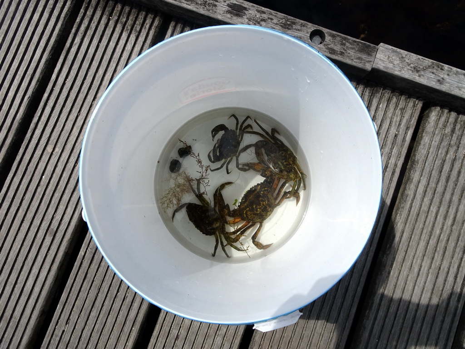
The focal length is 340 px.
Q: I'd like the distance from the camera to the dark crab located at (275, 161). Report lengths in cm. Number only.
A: 43.6
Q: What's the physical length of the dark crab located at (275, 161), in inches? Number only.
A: 4.1
